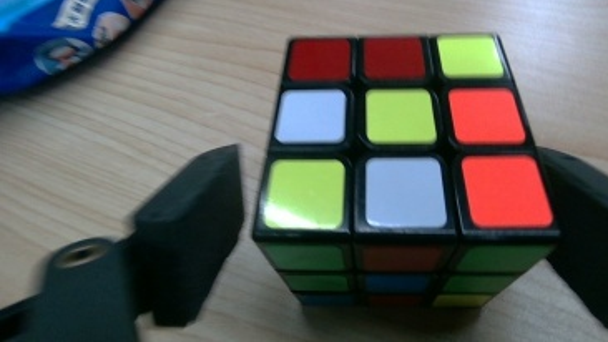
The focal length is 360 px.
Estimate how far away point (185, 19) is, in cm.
20.0
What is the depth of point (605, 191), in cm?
6.4
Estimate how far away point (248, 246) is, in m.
0.12
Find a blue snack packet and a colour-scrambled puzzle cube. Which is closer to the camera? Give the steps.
Blue snack packet: pixel (75, 0), depth: about 17.2 cm
Colour-scrambled puzzle cube: pixel (402, 150), depth: about 6.6 cm
Depths: 6.6 < 17.2
Answer: colour-scrambled puzzle cube
